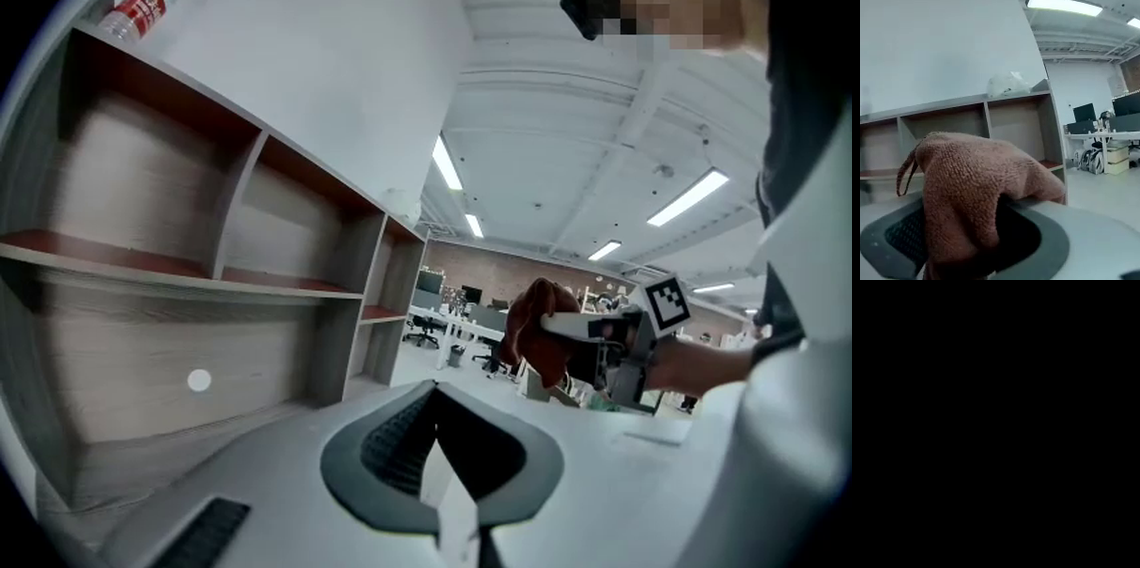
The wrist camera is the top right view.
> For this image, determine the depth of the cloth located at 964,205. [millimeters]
76 millimeters or so.
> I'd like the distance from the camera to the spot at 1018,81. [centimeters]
The camera is 49.2 centimeters from the spot at 1018,81.
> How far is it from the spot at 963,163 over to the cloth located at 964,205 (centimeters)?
Around 2.4 centimeters, point to point.
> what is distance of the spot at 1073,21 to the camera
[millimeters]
About 2129 millimeters from the camera.
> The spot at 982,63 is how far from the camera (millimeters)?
Looks like 594 millimeters.
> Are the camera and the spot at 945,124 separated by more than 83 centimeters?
no
